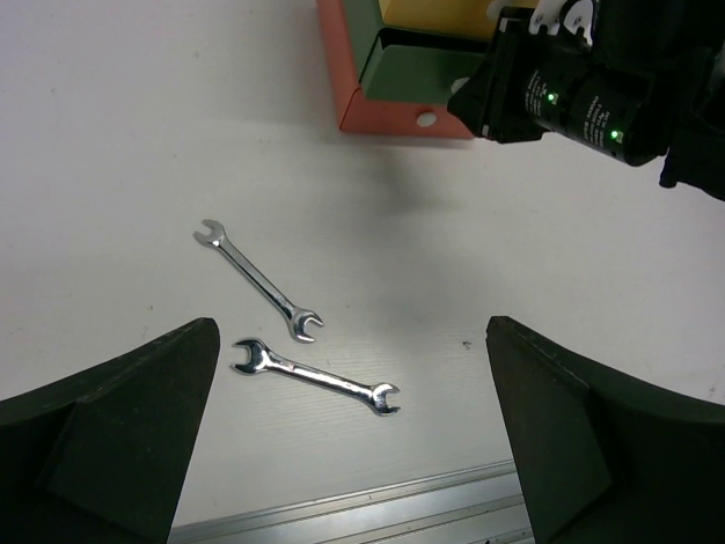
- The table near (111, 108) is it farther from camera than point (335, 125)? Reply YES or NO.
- NO.
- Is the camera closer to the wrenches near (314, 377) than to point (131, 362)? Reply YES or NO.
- NO.
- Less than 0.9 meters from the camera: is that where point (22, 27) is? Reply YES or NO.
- YES.
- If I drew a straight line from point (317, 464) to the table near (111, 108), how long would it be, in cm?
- 38.6 centimeters.
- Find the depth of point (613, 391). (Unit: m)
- 0.081 meters.
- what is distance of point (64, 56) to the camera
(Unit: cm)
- 44.4 centimeters.
